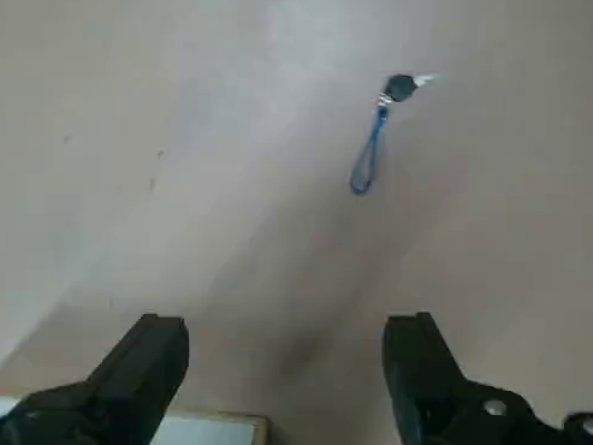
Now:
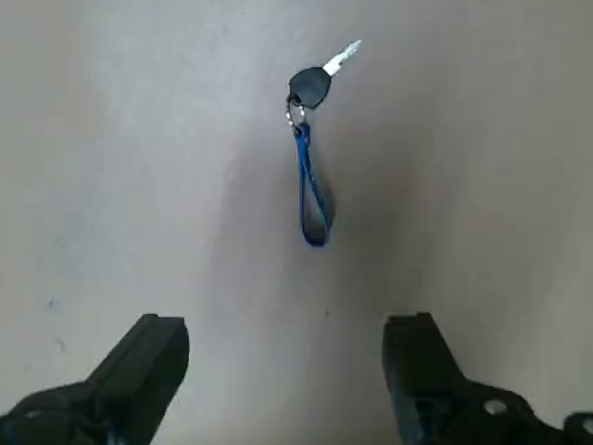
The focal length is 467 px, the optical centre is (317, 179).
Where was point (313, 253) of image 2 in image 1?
[351, 197]
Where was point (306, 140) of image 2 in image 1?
[383, 119]
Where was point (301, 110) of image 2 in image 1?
[388, 99]
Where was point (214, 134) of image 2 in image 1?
[325, 89]
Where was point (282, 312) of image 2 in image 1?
[311, 229]
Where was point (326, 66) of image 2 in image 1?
[414, 78]
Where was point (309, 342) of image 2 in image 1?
[319, 258]
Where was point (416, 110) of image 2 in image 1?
[460, 132]
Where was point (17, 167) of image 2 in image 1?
[186, 53]
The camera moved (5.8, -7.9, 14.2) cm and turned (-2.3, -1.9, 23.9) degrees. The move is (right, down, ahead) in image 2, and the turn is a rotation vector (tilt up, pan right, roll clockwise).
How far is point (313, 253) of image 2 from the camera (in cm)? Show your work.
In image 1: (351, 197)
Lens distortion: small
With the camera's turn undone = (351, 197) rotated by (2.3, 1.9, -23.9) degrees = (367, 160)
Parallax in y = 160 - 253 = -93 px
Pixels from centre = 160 - 179 = -19 px
Depth = (focal length * move down - pixels from centre * move ahead) / parallax = (467 * (-7.9) - (-19) * 14.2) / (-93) = (-3689.3 - (-269.8)) / (-93) = -3419.5 / (-93) = 36.8 cm
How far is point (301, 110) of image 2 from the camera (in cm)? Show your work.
In image 1: (388, 99)
Lens distortion: small
With the camera's turn undone = (388, 99) rotated by (2.3, 1.9, -23.9) degrees = (361, 54)
Parallax in x = 361 - 301 = 60 px
Pixels from centre = 361 - 317 = 44 px
Depth = (focal length * move right - pixels from centre * move ahead) / parallax = (467 * 5.8 - 44 * 14.2) / 60 = (2708.6 - 624.8) / 60 = 2083.8 / 60 = 34.7 cm
